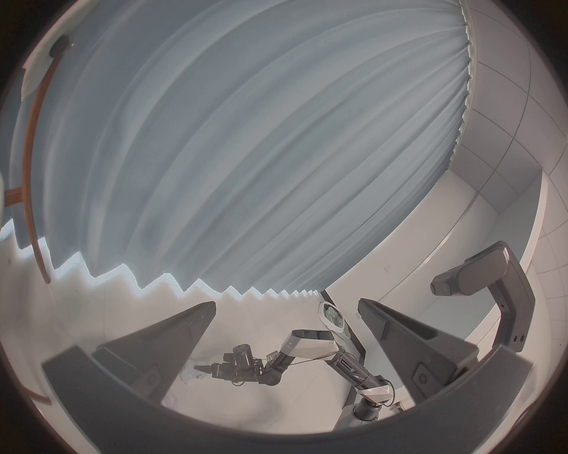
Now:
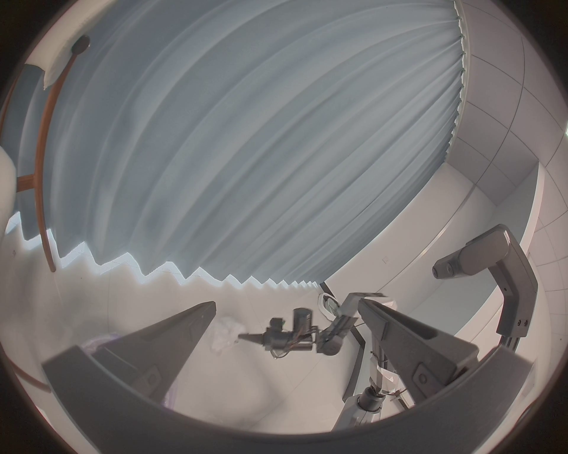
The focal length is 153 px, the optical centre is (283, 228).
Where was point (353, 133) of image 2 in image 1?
[362, 143]
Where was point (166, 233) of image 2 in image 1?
[163, 246]
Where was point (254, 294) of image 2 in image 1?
[254, 304]
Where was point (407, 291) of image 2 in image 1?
[409, 300]
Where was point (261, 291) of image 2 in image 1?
[261, 301]
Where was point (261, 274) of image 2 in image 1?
[261, 285]
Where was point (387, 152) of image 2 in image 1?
[395, 162]
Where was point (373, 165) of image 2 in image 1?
[380, 175]
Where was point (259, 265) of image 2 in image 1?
[260, 276]
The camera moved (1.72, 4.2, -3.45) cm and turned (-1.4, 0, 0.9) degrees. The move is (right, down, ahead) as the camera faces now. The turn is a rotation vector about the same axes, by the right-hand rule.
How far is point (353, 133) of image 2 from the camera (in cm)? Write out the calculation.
Match in image 1: (362, 143)
Lens distortion: too large to triangulate
Depth by eye ~ 55.7 cm
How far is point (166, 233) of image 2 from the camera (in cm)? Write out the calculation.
Match in image 1: (163, 246)
Lens distortion: too large to triangulate
Depth by eye ~ 48.8 cm
